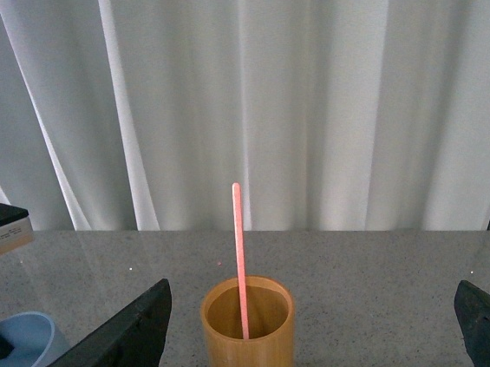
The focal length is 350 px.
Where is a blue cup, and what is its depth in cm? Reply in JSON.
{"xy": [27, 341], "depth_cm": 31.2}
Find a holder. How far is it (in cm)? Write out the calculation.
Position in the image: (249, 363)
Edges: (206, 345), (292, 345)
Apparent size = 292 - 206 = 86 px
Real size: about 7.3 cm
Depth = focal length * real size / apparent size = 350 * 7.3 / 86 = 29.7 cm
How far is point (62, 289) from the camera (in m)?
0.516
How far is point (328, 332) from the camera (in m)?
0.437
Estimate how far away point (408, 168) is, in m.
0.593
